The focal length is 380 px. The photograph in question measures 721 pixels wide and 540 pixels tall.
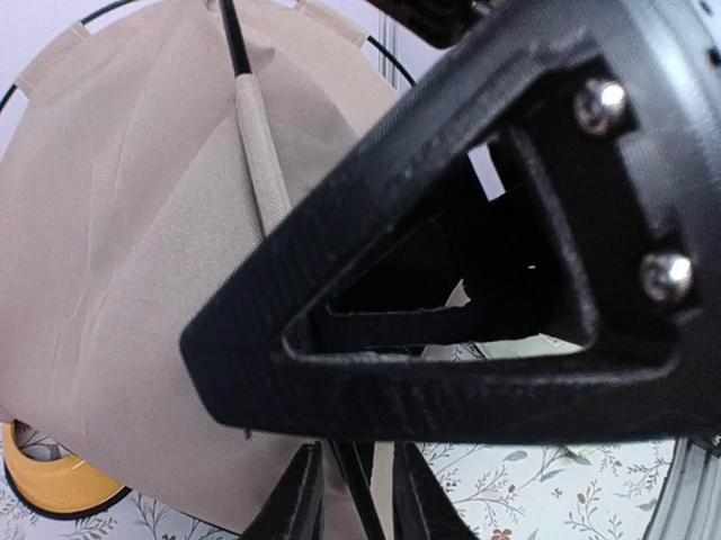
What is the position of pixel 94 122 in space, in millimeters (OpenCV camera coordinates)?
(-144, -78, 167)

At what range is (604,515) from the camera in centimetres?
24.4

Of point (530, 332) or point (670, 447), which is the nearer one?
point (530, 332)

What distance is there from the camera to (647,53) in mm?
28

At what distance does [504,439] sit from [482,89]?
3.8cm

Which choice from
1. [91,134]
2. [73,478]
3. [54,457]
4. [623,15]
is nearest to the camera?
[623,15]

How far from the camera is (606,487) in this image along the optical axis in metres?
0.27

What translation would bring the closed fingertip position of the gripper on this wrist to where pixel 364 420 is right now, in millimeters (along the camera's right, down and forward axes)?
(1, -33, -50)

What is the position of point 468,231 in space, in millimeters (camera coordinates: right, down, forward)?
(34, -10, 115)

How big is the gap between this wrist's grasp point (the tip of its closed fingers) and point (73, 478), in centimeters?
32.8

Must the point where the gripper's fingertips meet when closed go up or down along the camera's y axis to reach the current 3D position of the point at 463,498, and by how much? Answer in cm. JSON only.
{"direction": "down", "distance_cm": 15.0}

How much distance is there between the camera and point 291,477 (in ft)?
0.24

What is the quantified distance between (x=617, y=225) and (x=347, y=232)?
0.098ft

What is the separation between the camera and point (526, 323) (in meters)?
0.12

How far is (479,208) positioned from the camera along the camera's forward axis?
11.4 cm

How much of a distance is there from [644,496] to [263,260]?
416 millimetres

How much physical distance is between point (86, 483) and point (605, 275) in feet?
1.31

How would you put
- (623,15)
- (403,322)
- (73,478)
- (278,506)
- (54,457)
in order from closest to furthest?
(623,15) < (278,506) < (403,322) < (73,478) < (54,457)

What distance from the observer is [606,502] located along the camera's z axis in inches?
10.02

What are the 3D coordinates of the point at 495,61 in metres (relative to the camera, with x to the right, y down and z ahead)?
(0.014, -0.021, 0.034)

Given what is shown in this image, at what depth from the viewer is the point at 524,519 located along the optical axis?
257 mm

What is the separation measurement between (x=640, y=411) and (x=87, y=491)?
400mm

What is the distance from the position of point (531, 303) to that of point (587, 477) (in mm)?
299

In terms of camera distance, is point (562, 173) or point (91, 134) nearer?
point (562, 173)

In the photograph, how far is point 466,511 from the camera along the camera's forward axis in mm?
270

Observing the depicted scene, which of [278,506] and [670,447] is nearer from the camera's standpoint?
[278,506]

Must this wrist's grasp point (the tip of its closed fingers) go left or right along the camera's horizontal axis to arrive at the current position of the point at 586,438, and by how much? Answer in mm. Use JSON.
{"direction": "right", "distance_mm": 25}
